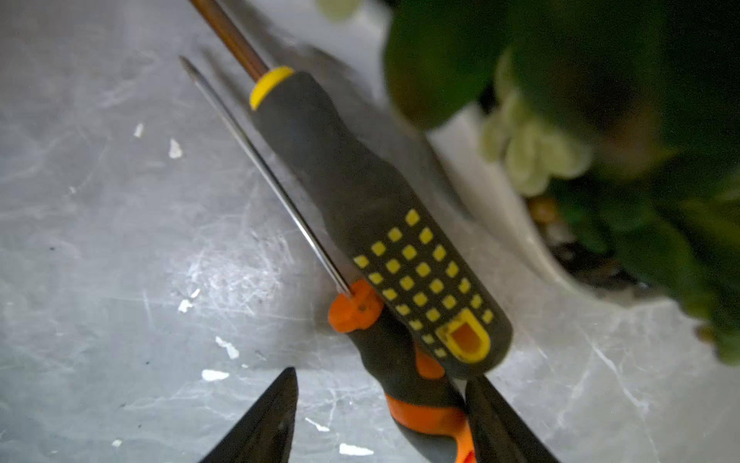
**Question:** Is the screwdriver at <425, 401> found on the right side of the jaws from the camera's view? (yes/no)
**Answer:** Yes.

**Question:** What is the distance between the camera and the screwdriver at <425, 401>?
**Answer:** Approx. 8.5 cm.

